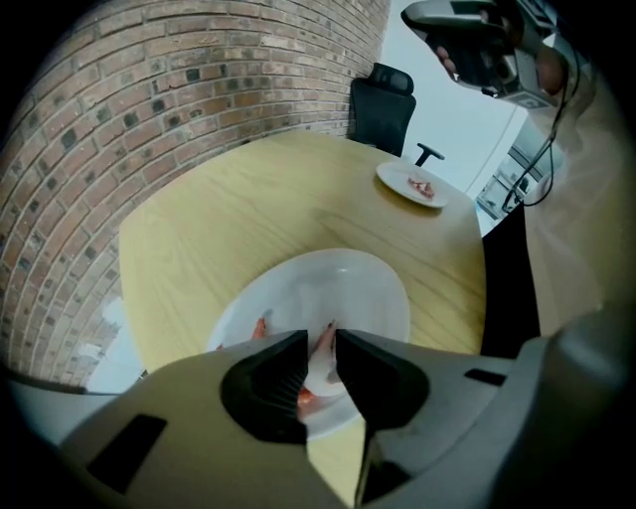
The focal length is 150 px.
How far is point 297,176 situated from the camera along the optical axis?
0.238 m

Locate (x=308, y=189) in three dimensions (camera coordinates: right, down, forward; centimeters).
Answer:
(-1.7, -10.2, 21.8)

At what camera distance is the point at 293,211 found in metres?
0.188

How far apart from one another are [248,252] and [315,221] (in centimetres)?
8.5

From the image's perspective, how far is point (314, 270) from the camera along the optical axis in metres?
0.131

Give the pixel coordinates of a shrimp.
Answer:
(325,336)

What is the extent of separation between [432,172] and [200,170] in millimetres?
1530

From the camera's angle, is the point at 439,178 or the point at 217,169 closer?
the point at 217,169

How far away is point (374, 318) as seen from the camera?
115 millimetres

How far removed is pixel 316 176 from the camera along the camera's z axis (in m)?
0.241

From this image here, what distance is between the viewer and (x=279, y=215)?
18.3cm

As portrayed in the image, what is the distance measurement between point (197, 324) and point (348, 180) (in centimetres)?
28.3

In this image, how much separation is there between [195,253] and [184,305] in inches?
2.47

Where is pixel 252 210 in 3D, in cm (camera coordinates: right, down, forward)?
(-9.0, -6.1, 18.6)

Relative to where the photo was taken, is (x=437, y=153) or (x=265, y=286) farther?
(x=437, y=153)

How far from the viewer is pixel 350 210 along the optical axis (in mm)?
195

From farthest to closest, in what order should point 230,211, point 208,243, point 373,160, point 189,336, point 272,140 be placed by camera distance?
point 272,140 → point 373,160 → point 230,211 → point 208,243 → point 189,336

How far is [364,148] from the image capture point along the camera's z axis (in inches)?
13.87
